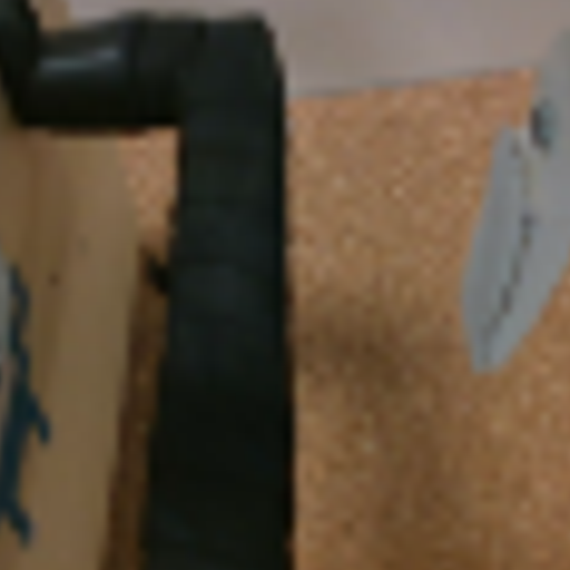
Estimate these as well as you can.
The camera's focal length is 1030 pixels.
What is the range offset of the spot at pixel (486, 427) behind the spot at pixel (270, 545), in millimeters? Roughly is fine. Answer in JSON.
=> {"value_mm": 189}
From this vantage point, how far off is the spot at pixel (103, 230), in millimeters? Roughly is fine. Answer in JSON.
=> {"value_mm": 388}
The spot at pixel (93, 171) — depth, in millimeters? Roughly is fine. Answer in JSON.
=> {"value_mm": 377}
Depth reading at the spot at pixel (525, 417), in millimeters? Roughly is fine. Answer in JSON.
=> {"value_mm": 379}
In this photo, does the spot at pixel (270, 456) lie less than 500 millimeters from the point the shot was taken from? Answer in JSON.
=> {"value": true}
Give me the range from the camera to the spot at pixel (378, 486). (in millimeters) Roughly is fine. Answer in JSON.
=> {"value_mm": 368}
